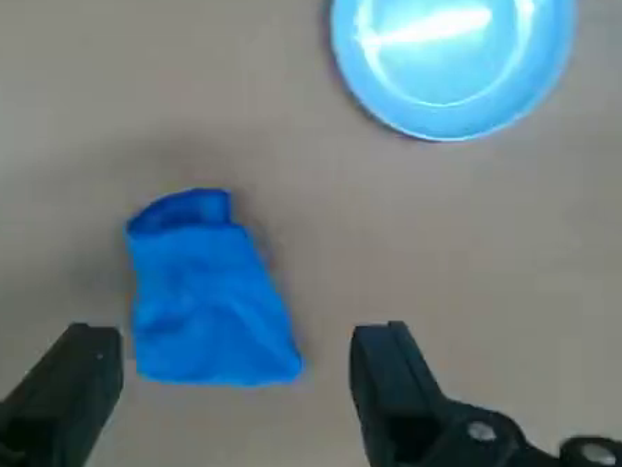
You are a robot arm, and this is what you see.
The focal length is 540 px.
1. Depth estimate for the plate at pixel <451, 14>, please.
45.7 cm
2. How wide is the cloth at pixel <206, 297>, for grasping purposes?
11.8 cm
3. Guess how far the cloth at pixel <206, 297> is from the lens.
45.4 cm
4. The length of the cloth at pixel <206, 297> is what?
17.0 cm
